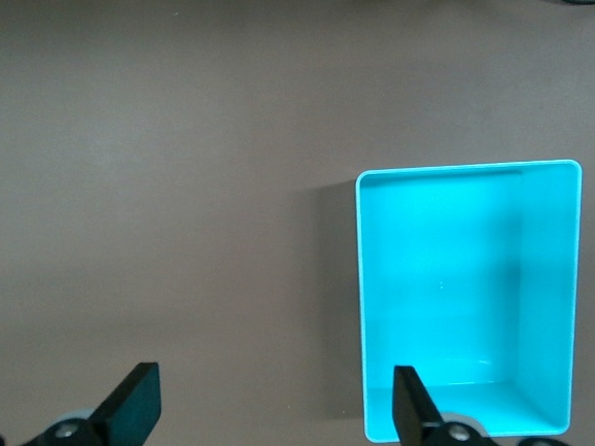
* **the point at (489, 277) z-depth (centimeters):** 53
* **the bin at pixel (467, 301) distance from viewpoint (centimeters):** 54
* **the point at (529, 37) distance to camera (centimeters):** 49
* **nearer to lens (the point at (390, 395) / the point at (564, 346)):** point at (564, 346)
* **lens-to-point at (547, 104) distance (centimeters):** 50
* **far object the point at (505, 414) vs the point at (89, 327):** point at (89, 327)
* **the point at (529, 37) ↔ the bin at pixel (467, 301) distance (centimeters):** 35
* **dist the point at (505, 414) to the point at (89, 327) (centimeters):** 57
